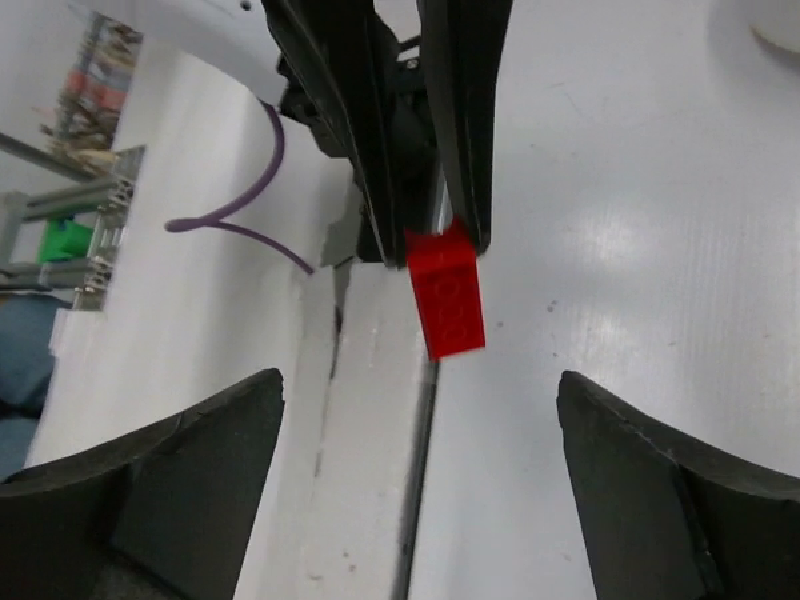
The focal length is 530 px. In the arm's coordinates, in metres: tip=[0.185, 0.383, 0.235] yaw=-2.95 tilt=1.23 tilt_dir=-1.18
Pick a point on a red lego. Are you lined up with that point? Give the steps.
Red lego: pixel (444, 295)
Going straight down, the gripper lands at: (603, 437)
Offset right in the picture ≈ 0.021 m, after correcting for the viewing angle (in raw pixels, the point is left of the landing spot)
Offset up in the picture ≈ 0.015 m
Picture right, in the arm's axes = (cos(yaw), sin(yaw)) = (cos(-2.95), sin(-2.95)) = (-0.982, -0.190)
Picture up, in the arm's axes = (-sin(yaw), cos(yaw)) = (0.190, -0.982)
Move = offset right × picture right + offset up × picture up = 0.021 × (-0.982, -0.190) + 0.015 × (0.190, -0.982) = (-0.018, -0.019) m
New position = tip + move = (0.185, 0.383) + (-0.018, -0.019) = (0.167, 0.364) m
Distance to move = √((-0.018)² + (-0.019)²) = 0.026 m
Lined up (within 0.02 m)? 0.026 ≥ 0.02, so no
